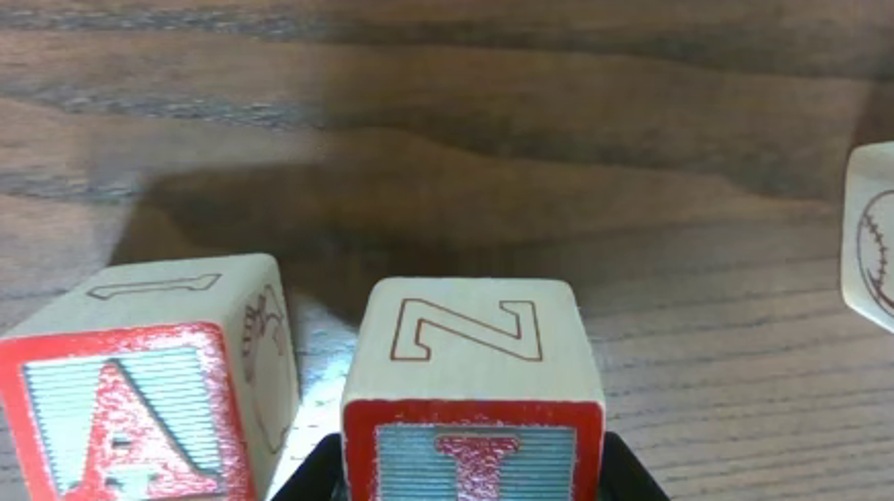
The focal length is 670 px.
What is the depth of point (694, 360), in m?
0.121
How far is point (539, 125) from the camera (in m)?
0.108
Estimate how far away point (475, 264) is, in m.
0.114
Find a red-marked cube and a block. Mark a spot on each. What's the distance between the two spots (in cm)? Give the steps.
Red-marked cube: pixel (473, 395), depth: about 7.6 cm
Block: pixel (146, 377), depth: about 8.3 cm
Difference across the image: about 4.1 cm
Depth difference = 8.3 - 7.6 = 0.7 cm
Total distance = sqrt(difference across the image^2 + depth difference^2) = sqrt(4.1^2 + 0.7^2) = 4.2 cm
